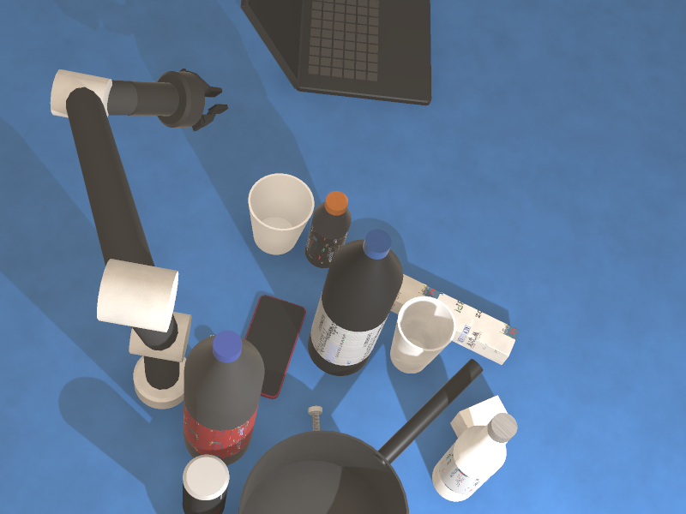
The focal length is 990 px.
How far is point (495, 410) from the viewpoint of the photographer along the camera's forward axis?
1312 millimetres

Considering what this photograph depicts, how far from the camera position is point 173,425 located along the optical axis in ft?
4.239

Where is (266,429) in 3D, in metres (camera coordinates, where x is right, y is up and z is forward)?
(-0.101, -0.228, 1.307)

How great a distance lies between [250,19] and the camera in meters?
1.417

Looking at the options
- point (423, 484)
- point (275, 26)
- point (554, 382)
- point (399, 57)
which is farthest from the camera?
point (399, 57)

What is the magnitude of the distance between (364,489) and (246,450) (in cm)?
16.1

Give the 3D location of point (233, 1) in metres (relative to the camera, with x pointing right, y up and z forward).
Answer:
(-0.180, 0.420, 1.630)

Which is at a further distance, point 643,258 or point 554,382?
point 643,258

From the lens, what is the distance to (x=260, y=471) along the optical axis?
1.215 metres

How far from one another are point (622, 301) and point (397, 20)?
1.930 ft

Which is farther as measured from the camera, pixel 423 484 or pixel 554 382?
pixel 554 382

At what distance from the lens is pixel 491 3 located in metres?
1.710

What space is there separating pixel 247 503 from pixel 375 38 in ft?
2.566

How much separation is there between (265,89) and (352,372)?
0.487m

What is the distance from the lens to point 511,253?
4.876ft

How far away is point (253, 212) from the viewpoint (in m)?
1.342

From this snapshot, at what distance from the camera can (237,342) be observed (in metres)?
1.024
